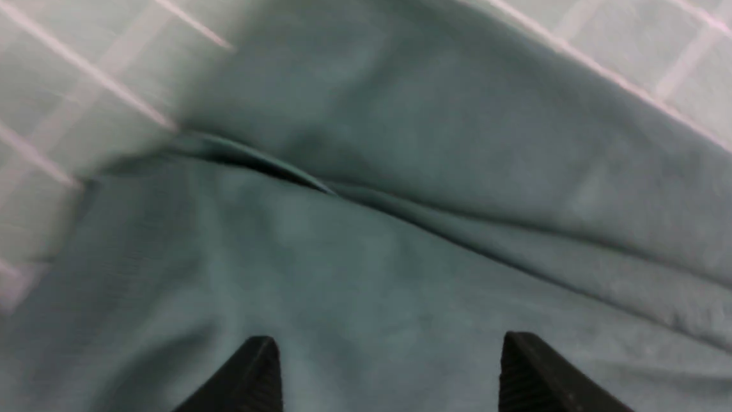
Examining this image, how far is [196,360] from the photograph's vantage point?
0.22 m

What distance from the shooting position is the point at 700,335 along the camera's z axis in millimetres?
212

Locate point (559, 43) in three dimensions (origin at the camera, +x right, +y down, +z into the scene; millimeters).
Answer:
(77, -65, 235)

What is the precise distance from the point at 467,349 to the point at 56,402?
0.501 feet

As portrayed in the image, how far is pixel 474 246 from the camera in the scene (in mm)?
221

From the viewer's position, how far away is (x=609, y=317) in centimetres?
21.3

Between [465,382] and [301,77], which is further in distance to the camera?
[301,77]

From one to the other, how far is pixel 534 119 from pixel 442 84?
39 mm

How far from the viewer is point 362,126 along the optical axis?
9.09 inches

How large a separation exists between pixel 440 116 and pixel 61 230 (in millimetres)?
155

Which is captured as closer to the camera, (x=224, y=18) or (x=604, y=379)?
(x=604, y=379)

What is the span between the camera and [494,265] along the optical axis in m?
0.22

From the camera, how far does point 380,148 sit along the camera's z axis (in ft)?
0.75

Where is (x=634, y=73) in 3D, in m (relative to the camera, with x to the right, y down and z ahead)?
(0.106, -0.053, 0.232)

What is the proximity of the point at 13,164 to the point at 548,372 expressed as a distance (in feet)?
0.74

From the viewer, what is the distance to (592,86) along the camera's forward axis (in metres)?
0.23

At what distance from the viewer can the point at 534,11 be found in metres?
0.24

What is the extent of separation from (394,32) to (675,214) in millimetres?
129

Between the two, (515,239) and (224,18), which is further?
(224,18)

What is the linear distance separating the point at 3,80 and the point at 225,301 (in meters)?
0.13

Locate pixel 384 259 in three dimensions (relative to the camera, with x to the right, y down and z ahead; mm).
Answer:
(7, 20, 221)
